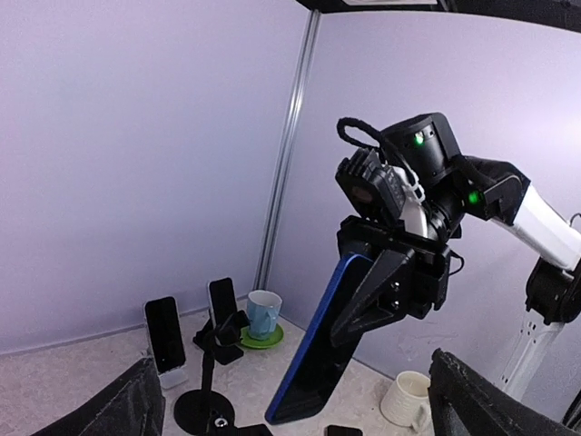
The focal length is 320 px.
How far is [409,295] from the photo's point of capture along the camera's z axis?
0.783 feet

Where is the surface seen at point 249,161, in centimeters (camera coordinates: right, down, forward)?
(-11.7, -15.9, 87.9)

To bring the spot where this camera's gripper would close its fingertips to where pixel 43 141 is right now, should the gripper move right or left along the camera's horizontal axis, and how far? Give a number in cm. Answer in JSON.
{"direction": "left", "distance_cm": 45.9}

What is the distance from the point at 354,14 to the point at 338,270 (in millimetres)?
875

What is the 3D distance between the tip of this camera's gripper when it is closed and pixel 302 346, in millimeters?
121

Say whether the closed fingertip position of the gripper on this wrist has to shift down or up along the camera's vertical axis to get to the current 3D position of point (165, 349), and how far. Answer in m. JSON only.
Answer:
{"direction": "down", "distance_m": 0.200}

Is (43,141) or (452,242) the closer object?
(43,141)

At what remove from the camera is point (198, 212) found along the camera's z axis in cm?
79.3

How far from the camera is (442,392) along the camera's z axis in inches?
3.24

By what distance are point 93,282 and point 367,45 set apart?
0.916 meters

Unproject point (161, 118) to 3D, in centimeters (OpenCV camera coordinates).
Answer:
(-28.4, -21.8, 63.8)

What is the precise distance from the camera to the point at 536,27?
0.500 m

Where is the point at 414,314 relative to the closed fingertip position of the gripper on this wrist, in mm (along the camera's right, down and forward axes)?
(101, 29, 151)

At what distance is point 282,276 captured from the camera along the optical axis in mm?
1020

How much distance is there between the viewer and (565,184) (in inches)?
20.02

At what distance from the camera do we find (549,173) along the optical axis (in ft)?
1.740

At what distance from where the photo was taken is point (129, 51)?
20.75 inches

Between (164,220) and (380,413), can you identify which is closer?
(380,413)

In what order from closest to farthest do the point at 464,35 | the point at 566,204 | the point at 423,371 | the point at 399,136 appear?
the point at 399,136 < the point at 566,204 < the point at 464,35 < the point at 423,371

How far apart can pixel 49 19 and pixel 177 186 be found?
47.5cm

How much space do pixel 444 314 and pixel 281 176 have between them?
2.010 feet

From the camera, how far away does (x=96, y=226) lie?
590 mm

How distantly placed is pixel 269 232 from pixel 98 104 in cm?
64.4

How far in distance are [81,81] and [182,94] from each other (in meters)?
0.237

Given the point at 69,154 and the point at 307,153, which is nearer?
the point at 69,154

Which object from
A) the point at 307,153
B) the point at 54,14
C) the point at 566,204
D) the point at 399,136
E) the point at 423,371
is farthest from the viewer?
the point at 307,153

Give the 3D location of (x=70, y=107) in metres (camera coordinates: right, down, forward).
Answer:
(-0.415, -0.208, 0.478)
